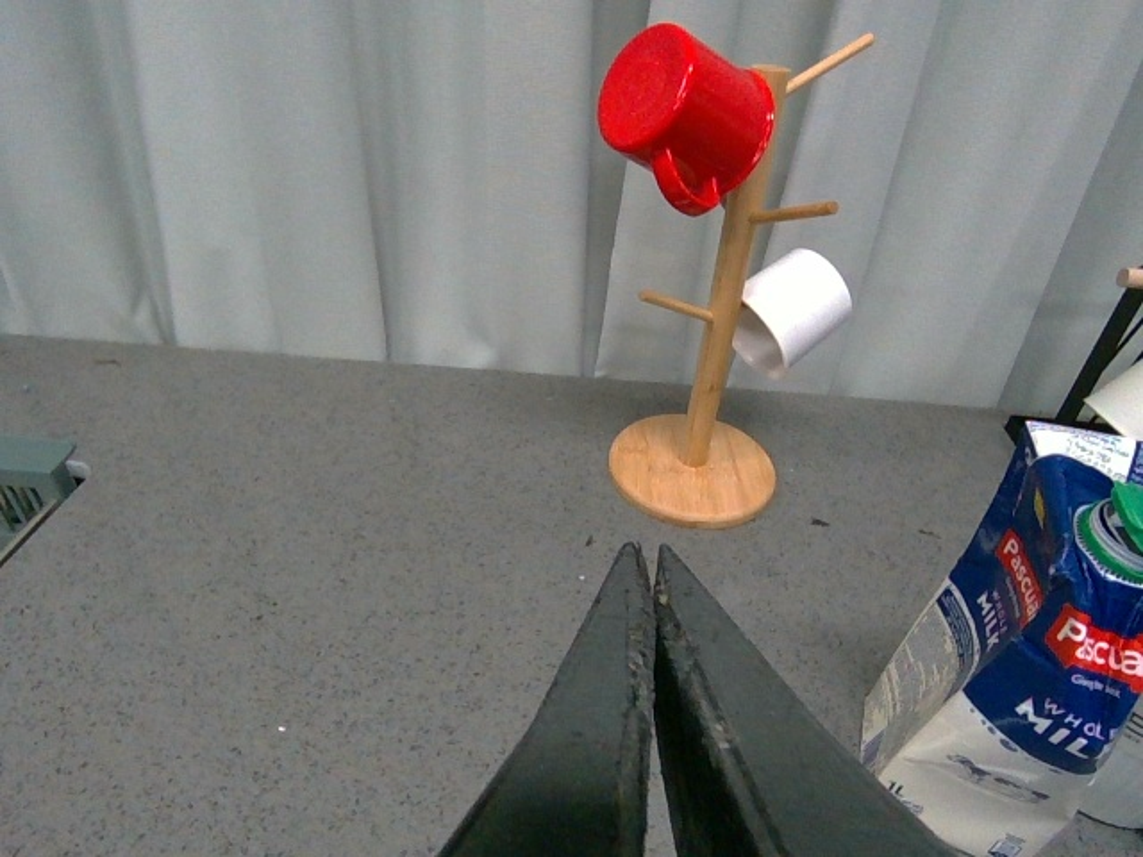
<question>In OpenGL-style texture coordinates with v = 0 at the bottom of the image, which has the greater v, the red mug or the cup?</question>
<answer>the red mug</answer>
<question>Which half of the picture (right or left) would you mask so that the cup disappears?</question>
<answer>right</answer>
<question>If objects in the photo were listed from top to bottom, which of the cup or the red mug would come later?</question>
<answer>the cup</answer>
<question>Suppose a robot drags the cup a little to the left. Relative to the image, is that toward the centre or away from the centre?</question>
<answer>toward the centre</answer>
